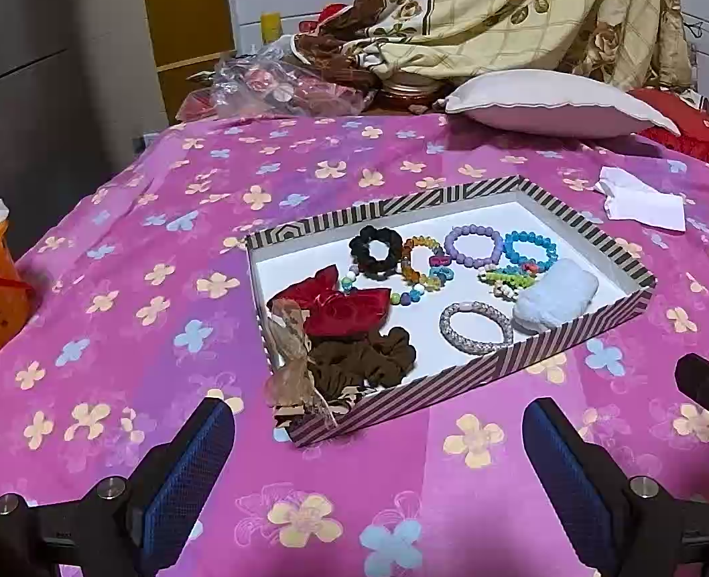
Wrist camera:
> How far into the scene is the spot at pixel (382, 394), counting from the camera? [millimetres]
246mm.
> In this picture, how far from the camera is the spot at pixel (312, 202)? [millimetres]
499mm.
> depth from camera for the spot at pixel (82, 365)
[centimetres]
32.9cm.
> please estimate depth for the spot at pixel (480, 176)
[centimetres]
54.9cm.
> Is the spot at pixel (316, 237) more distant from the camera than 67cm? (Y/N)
N.
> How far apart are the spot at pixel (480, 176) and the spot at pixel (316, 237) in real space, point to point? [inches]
10.6in.
